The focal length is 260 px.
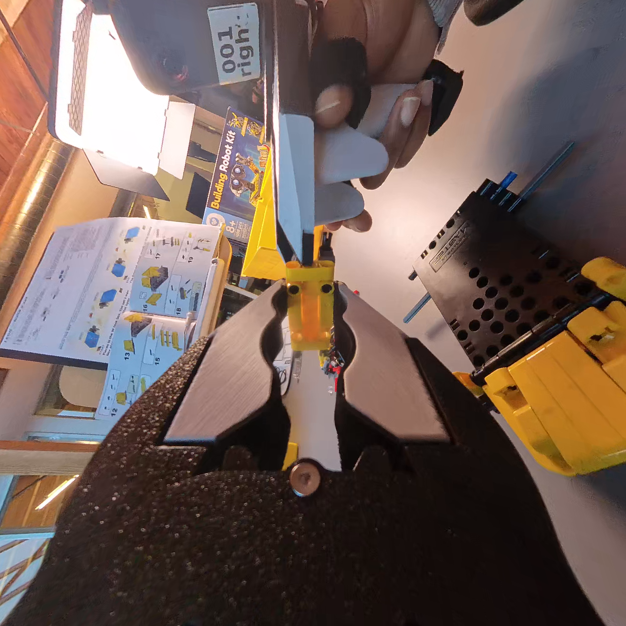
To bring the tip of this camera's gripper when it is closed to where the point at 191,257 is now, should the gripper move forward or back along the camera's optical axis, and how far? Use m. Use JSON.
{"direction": "forward", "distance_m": 0.322}

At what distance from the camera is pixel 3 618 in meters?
2.75

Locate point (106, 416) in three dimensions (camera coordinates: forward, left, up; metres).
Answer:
(0.417, 0.328, -0.165)

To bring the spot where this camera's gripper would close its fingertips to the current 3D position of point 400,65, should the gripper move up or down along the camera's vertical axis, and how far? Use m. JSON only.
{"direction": "up", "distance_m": 0.130}

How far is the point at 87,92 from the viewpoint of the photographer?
0.40 metres

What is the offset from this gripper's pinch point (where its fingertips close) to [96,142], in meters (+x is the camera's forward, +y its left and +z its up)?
(0.351, 0.416, 0.311)

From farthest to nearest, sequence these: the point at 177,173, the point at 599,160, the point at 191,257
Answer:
the point at 177,173, the point at 191,257, the point at 599,160

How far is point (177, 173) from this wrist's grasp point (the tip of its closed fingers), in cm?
73.9

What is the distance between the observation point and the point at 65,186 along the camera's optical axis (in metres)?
2.94

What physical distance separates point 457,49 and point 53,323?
0.70m

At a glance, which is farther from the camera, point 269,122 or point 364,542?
point 269,122

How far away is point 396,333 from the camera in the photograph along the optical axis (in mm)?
99

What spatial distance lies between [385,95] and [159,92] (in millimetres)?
145

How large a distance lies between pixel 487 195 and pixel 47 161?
13.009ft

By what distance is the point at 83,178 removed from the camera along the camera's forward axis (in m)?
3.07

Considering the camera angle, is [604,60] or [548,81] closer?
[604,60]

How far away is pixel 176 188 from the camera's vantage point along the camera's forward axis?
2939 mm

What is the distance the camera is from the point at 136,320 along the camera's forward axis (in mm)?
439

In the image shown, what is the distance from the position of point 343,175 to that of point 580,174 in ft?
0.38

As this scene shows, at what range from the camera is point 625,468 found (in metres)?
0.09

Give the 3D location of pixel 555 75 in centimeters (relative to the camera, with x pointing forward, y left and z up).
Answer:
(14.9, -13.7, 13.5)

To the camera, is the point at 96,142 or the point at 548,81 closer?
the point at 548,81

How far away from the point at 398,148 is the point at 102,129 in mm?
627

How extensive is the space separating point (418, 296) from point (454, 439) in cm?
16.3

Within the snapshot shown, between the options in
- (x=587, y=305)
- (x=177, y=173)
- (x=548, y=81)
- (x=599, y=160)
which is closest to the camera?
(x=587, y=305)

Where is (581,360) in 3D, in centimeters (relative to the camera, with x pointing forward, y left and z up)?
(8.6, -8.8, -1.5)

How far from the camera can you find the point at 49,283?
0.53 meters
